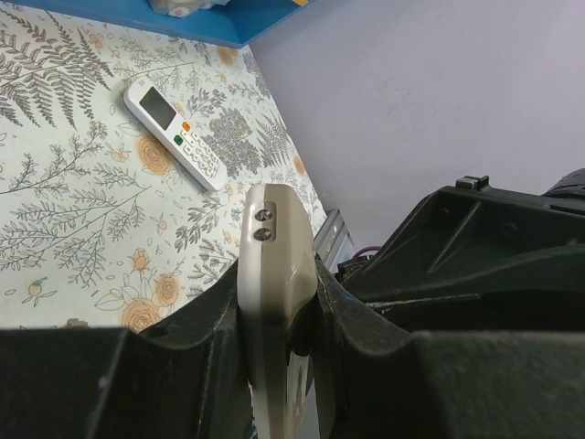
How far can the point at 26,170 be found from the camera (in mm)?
258

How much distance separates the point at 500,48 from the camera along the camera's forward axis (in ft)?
1.89

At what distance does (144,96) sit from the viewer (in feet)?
1.17

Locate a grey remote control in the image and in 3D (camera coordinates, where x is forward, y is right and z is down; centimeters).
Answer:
(275, 265), at (9.3, -0.3, 1.1)

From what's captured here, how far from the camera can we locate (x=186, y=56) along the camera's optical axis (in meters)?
0.47

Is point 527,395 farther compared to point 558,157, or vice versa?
point 558,157

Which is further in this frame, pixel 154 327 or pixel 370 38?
pixel 370 38

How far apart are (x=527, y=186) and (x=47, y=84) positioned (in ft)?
2.39

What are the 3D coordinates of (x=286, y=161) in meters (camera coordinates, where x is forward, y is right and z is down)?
(0.656, 0.002, -0.112)

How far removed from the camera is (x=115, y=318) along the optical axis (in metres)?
0.28

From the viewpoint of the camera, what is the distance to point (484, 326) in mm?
164

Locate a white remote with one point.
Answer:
(173,130)

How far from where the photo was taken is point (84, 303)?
0.27 meters

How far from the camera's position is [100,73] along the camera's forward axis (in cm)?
34.3

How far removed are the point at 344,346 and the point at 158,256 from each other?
306 millimetres

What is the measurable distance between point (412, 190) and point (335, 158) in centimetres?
16.8

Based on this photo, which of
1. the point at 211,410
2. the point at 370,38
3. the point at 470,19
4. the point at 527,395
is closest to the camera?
the point at 527,395

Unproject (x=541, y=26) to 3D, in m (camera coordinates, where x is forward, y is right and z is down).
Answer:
(0.547, 0.396, -0.304)

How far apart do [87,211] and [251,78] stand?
431 mm
